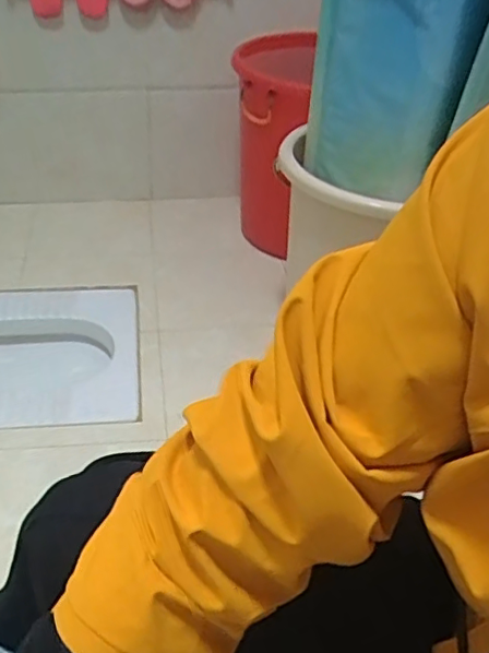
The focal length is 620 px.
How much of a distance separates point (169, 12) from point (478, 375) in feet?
4.21

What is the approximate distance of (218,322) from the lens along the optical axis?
1245 mm

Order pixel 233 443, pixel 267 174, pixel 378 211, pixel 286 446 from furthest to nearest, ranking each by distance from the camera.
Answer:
pixel 267 174 → pixel 378 211 → pixel 233 443 → pixel 286 446

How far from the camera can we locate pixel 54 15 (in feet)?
4.28

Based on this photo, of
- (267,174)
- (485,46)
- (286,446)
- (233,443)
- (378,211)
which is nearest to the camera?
(286,446)

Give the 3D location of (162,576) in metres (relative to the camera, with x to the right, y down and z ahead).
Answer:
(-0.039, 0.119, 0.288)

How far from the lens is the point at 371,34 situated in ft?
2.84

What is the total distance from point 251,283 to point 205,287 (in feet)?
0.33

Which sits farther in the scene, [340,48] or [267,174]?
[267,174]

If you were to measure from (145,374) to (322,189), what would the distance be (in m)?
0.43

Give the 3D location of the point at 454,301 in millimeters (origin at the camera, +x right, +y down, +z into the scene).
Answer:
(72, -8, 225)

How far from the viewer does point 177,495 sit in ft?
0.96

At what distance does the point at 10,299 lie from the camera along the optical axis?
4.039 ft

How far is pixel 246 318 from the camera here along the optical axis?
126.1 centimetres

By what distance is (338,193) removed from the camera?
92.3 centimetres

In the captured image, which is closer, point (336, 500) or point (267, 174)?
point (336, 500)

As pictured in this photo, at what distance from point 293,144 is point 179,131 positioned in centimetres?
58.8

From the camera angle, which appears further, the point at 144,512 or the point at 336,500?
the point at 144,512

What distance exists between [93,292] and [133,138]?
0.42 meters

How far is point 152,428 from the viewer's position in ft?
3.35

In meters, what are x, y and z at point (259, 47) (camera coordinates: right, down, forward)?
(0.026, -0.561, 1.311)

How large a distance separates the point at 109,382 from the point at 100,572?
86.1cm

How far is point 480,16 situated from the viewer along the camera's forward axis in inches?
30.79
